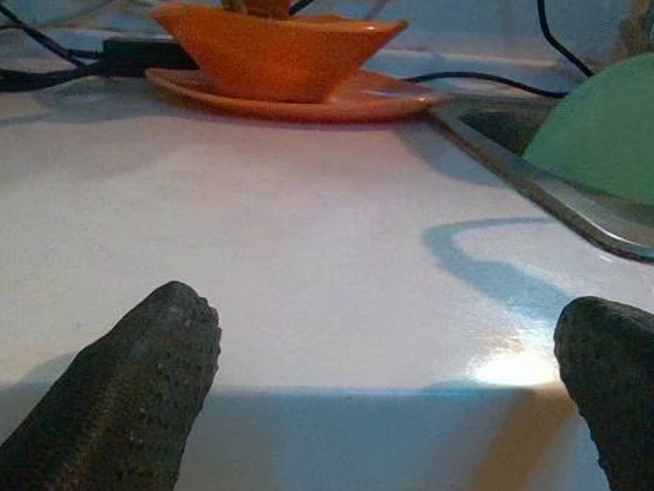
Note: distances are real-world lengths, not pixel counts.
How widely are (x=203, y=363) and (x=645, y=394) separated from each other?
0.227 ft

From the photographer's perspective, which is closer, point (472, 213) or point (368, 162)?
point (472, 213)

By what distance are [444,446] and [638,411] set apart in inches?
2.17

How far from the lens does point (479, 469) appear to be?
12.3cm

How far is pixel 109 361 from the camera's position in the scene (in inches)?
2.81

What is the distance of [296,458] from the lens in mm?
120

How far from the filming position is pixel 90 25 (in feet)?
1.881

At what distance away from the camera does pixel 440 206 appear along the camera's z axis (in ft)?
0.791

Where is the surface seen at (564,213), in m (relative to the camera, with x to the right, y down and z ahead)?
(0.102, -0.013, 0.235)

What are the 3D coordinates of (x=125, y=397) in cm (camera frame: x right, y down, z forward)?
(-2.5, 1.9, 6.8)

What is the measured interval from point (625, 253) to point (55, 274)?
0.639ft

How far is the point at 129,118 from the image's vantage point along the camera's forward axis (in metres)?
0.371

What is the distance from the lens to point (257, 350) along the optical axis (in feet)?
0.421

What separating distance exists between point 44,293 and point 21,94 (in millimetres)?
344

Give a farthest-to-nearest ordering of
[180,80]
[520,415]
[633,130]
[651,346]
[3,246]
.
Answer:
[180,80]
[633,130]
[3,246]
[520,415]
[651,346]

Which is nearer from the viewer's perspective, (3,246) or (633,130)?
(3,246)

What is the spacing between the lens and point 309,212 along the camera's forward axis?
0.222 metres

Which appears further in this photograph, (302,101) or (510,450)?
(302,101)

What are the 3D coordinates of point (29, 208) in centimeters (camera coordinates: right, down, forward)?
(-11.2, -1.4, 21.0)

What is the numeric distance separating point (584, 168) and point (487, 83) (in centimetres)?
36.7

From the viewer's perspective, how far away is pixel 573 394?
97mm

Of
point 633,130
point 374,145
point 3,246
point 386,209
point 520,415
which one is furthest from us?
point 374,145

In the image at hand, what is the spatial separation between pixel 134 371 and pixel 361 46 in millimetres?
373
